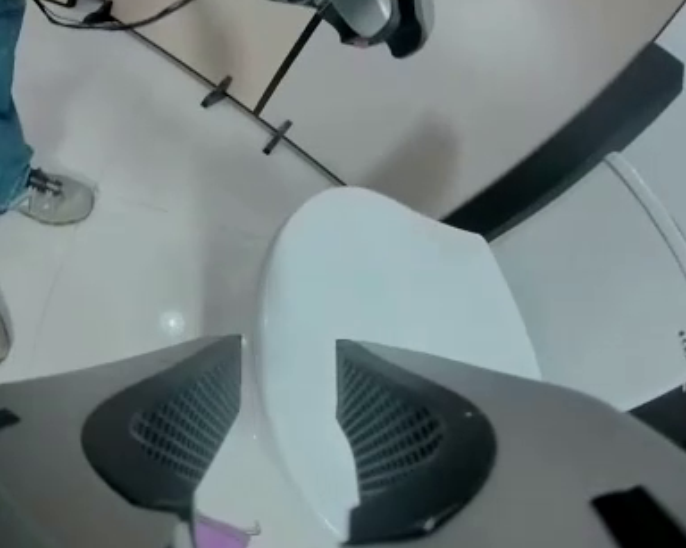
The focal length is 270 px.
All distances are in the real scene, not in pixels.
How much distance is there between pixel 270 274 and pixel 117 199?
539 millimetres

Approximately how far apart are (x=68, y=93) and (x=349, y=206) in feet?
2.849

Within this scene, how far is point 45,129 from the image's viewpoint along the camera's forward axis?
1.097 ft

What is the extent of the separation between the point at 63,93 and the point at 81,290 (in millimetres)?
604

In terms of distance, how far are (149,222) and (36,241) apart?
0.795 feet

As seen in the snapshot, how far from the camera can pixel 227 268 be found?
0.604 meters

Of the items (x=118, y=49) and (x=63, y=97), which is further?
(x=118, y=49)

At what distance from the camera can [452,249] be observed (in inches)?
15.58

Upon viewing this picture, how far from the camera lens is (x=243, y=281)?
0.622m

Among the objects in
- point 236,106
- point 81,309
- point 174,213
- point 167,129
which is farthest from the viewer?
point 236,106

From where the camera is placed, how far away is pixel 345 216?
0.270 metres

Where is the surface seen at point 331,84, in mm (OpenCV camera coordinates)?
(-18, -652, 791)

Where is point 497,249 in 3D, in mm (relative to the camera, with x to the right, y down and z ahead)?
(725, -91, 1224)

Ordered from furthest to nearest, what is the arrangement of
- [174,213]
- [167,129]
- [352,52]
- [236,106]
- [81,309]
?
[236,106]
[352,52]
[167,129]
[174,213]
[81,309]

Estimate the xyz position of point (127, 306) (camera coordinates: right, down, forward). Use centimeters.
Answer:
(-39.0, 8.0, 41.1)

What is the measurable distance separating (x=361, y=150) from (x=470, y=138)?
40.9cm

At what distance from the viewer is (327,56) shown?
2.340ft

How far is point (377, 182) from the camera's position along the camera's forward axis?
1.070 m

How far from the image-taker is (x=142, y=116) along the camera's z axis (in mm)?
561

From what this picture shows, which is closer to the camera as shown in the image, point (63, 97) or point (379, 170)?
point (63, 97)

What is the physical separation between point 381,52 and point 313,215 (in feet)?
2.650

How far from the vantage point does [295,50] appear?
0.704 metres

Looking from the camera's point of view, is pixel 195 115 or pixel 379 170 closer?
pixel 195 115
